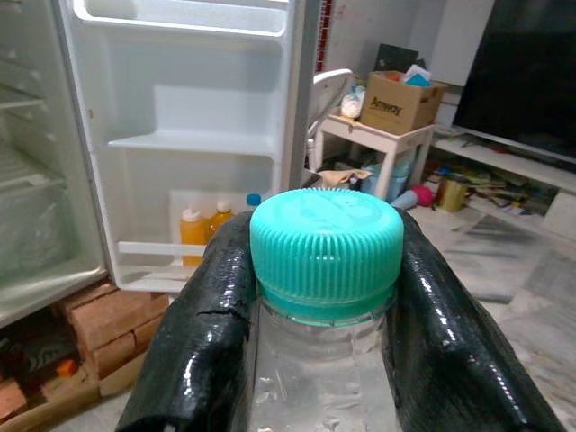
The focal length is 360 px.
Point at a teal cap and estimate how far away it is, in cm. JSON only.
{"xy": [327, 245], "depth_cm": 6.4}
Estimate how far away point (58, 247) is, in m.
0.874
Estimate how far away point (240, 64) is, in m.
0.652
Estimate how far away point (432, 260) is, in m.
0.071
